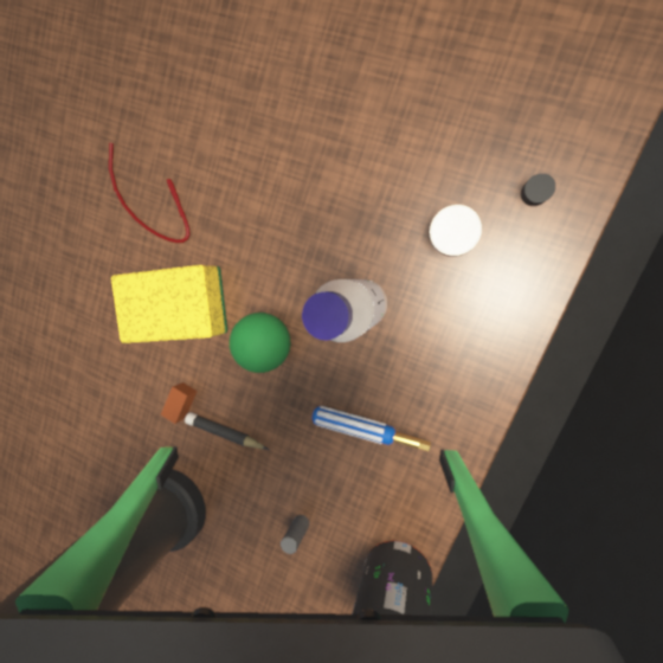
[request] I want the one farther from the camera, the ball near (259, 342) or the bottle near (338, 311). Reply in plain English.
[reply] The ball is farther.
[request] Estimate the distance that separates the can near (396, 580) and the ball near (259, 342). Report lengths in cm. Reply in plain English.
[reply] It comes to 23.2 cm.
[request] Which is further into the scene, the screwdriver near (365, 427) or the cylinder near (455, 230)? Reply in plain English.
[reply] The screwdriver.
[request] Can you tell how far the cap near (538, 190) is from the camera, in cm? Reply in plain English.
[reply] Roughly 30.7 cm.
[request] camera to the can near (396, 580) distance pls
Report lengths in cm. Reply in plain English.
[reply] I'd estimate 33.7 cm.
[request] Measure the marker near (223, 431) to the bottle near (338, 311), straight line. Report lengths in cm. Reply in plain English.
[reply] Looks like 23.7 cm.
[request] Camera distance of the marker near (223, 431), in cm? Reply in plain English.
[reply] Looks like 41.5 cm.
[request] Measure the cap near (538, 190) to the cylinder near (455, 230), straight line. Report lengths in cm. Reply in plain English.
[reply] Best guess: 6.8 cm.
